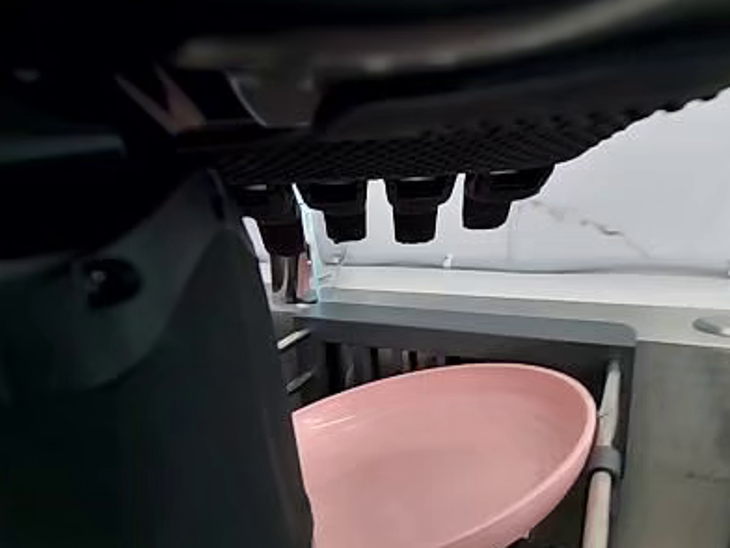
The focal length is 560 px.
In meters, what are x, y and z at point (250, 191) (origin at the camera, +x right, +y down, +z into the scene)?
(-0.018, -0.012, 0.088)

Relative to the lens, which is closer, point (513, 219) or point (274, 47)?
point (274, 47)

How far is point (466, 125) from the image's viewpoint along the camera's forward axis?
0.202 feet

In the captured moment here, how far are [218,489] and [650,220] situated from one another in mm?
454

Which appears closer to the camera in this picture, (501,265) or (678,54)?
(678,54)

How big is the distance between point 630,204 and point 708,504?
231 millimetres

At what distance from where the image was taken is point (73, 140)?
5.5 centimetres

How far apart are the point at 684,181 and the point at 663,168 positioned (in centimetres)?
1.7

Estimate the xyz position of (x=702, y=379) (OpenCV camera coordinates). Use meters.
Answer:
(0.180, 0.056, 0.295)

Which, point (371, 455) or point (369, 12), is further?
point (371, 455)

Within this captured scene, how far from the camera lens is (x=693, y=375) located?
0.976ft

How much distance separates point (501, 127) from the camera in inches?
2.55

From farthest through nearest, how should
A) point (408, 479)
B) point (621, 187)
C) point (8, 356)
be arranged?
1. point (621, 187)
2. point (408, 479)
3. point (8, 356)

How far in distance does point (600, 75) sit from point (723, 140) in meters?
0.435

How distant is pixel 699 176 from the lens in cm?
42.1

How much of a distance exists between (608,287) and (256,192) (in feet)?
1.293

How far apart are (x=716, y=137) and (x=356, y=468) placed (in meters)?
0.346

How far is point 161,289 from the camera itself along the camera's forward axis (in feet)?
0.174

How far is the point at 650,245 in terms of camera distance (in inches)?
17.46

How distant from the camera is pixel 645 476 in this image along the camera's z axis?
1.047ft

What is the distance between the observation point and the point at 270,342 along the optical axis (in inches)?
2.78

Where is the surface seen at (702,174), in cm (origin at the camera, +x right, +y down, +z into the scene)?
(24.7, -7.2, 42.0)

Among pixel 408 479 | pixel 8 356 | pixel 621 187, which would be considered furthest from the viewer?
pixel 621 187
